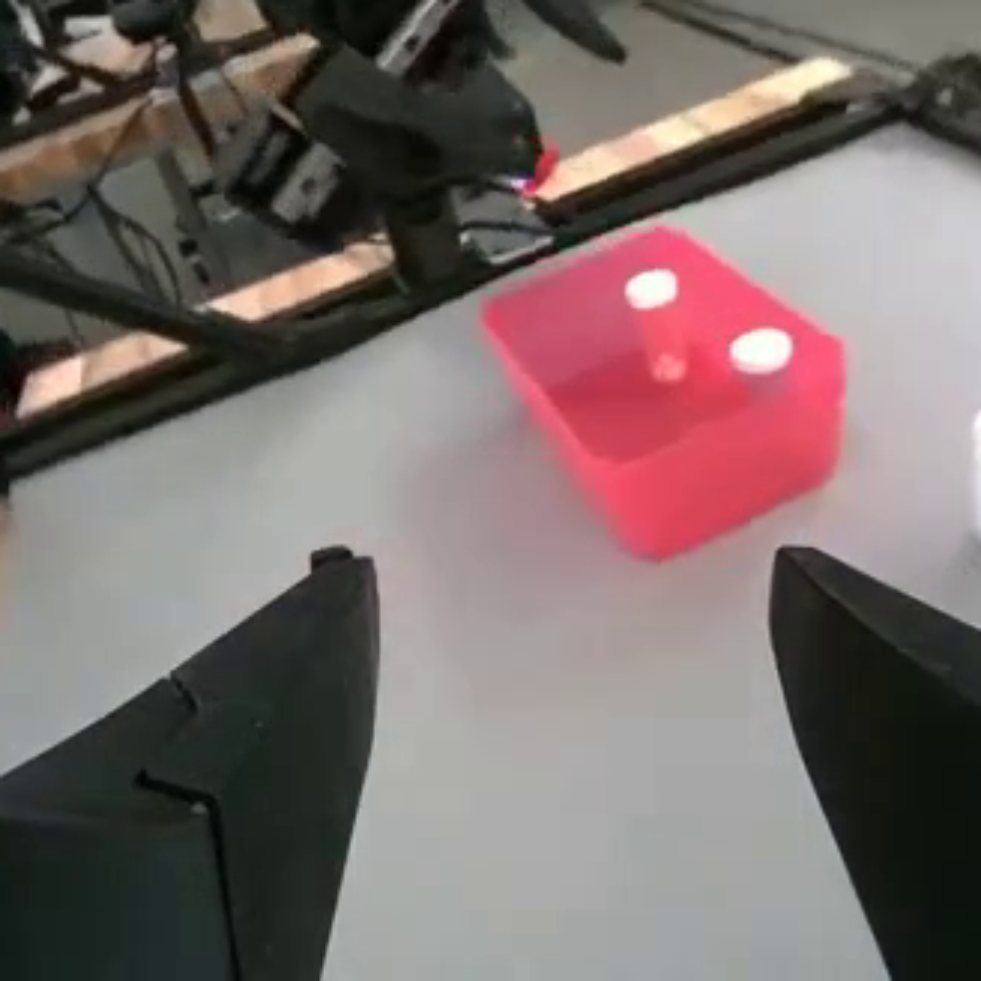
I need the approach-axis distance from the fingertips to the white cap at (x=761, y=348).
a: 833 mm
b: 534 mm
c: 342 mm
d: 1301 mm
c: 342 mm
What lateral correction lines the TCP up with the white cap at (x=761, y=348)?
a: 105 mm to the left
b: 105 mm to the right
b: 105 mm to the right
